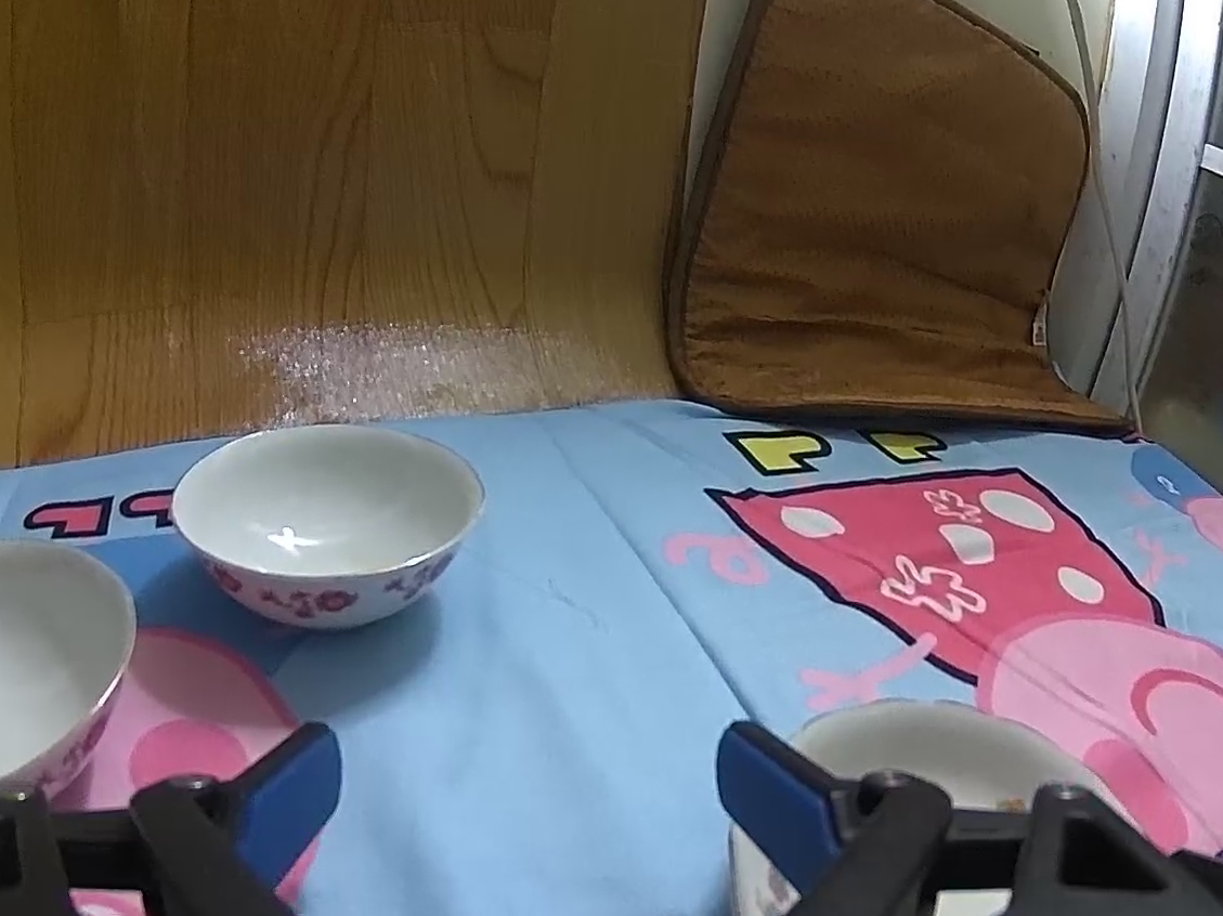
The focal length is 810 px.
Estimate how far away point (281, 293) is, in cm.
38.0
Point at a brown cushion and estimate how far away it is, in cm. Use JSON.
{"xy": [890, 173], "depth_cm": 44.3}
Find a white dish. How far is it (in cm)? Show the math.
Position in the image: (313, 525)
Opposite edges: (177, 526), (472, 526)
Apparent size = 472 − 177 = 295 px
Real size ≈ 8.6 cm
Depth = focal length × real size / apparent size = 810 × 8.6 / 295 = 23.6 cm
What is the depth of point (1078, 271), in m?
0.568
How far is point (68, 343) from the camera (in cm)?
33.9
